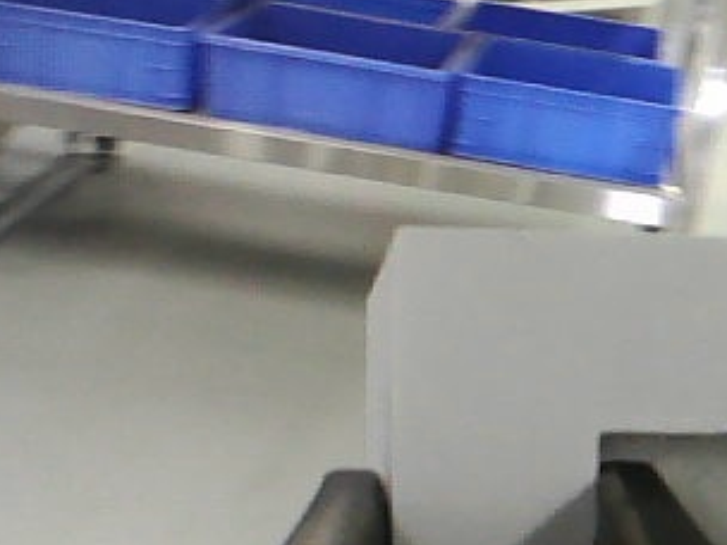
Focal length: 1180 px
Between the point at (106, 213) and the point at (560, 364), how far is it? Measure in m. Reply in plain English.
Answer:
Going straight from the point at (560, 364) to the point at (106, 213) covers 2.726 m.
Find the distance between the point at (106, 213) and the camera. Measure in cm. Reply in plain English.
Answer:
The depth of the point at (106, 213) is 277.4 cm.
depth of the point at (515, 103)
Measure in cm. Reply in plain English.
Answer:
In this image, the depth of the point at (515, 103) is roughly 215.4 cm.
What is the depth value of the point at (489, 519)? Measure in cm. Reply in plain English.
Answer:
From the viewpoint of this photo, the point at (489, 519) is 11.6 cm away.
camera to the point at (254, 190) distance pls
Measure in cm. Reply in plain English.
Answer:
The point at (254, 190) is at a depth of 297.6 cm.
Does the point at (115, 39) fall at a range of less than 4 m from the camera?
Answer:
yep
